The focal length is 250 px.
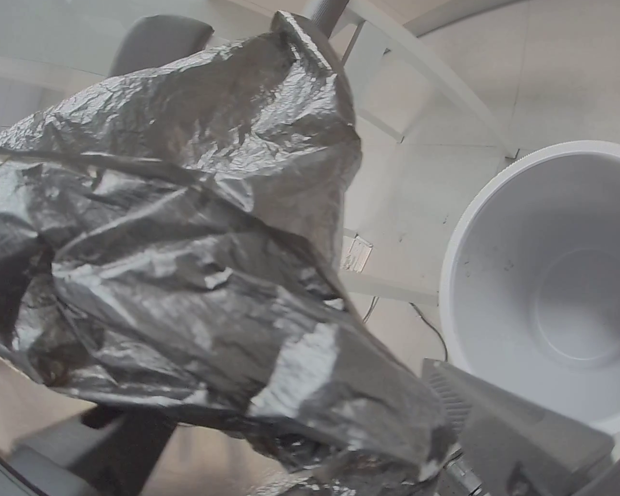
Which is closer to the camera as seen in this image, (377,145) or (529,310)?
(529,310)

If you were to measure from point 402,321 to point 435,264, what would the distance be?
151mm

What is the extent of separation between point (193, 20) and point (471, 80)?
0.691 meters

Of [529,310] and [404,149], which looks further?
[404,149]

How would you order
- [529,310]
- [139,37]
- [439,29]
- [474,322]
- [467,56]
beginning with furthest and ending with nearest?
[439,29] → [467,56] → [139,37] → [529,310] → [474,322]

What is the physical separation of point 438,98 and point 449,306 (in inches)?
25.60

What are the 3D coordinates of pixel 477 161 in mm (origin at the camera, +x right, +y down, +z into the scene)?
(369, -186, 466)

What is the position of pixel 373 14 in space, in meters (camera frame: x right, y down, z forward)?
(0.077, -0.274, 0.219)

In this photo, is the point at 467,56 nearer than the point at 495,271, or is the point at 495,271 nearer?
the point at 495,271

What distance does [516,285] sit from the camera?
284 mm

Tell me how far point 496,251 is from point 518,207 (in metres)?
0.058

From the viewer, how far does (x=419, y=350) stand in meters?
0.492

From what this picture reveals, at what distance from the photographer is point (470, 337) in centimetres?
21.3

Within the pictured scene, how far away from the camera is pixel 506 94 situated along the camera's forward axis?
0.406 metres

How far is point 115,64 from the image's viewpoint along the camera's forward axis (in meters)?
0.392

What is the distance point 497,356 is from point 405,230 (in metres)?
0.451

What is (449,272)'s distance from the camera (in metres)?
0.229

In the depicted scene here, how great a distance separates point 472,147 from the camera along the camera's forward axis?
481mm

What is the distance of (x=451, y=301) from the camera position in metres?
0.223

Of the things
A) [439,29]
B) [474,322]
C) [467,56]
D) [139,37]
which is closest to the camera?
[474,322]

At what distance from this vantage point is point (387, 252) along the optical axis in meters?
0.669

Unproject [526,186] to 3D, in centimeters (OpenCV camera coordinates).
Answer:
(21.2, -5.8, 19.2)

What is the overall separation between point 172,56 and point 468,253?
0.666m
